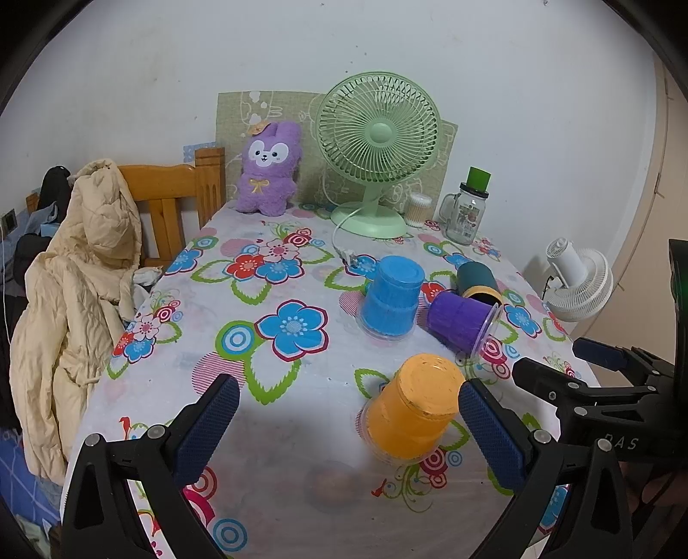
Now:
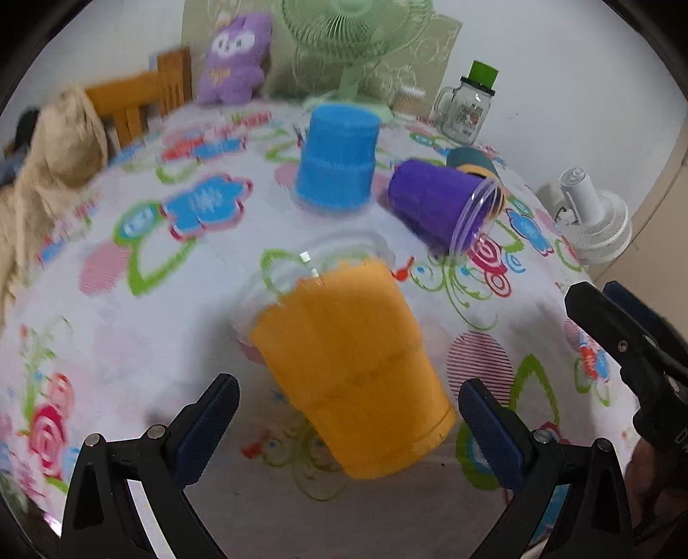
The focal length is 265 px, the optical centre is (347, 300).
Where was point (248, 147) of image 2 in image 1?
[306, 270]
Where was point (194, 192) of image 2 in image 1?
[281, 318]
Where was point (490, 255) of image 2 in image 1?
[494, 350]
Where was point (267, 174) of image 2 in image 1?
[333, 302]
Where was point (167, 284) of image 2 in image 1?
[290, 395]
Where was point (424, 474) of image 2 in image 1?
[473, 490]
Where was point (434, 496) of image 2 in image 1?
[480, 501]
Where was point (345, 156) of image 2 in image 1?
[403, 302]
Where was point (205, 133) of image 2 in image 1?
[261, 250]
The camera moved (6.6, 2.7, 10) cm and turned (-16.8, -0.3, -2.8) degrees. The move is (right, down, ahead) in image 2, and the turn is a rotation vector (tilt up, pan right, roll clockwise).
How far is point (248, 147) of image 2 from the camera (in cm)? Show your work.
Same point in image 1: (306, 270)
Lens distortion: too large to triangulate
Depth: about 26.5 cm
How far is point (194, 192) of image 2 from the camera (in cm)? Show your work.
Same point in image 1: (281, 318)
Lens distortion: too large to triangulate
Depth: about 20.3 cm
